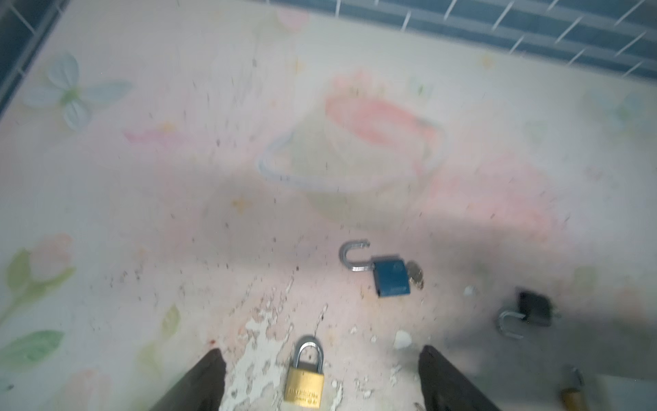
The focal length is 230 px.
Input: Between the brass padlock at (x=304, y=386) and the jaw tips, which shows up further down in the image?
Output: the brass padlock at (x=304, y=386)
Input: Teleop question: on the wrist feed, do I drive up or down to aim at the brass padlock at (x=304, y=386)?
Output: down
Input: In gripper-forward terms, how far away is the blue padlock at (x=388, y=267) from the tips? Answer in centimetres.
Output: approximately 14.8 cm
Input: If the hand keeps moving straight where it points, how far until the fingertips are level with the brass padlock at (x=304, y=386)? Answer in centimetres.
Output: approximately 7.1 cm
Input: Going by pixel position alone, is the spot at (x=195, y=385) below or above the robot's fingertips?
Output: below
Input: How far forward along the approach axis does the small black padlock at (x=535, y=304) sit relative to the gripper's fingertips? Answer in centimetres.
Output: approximately 13.6 cm
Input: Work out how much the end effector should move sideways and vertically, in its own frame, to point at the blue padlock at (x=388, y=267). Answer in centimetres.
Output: right 8.0 cm / down 6.8 cm
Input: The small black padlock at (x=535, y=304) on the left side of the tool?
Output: no
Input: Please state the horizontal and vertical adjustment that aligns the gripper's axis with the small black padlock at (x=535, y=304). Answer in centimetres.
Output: right 25.4 cm / down 10.9 cm
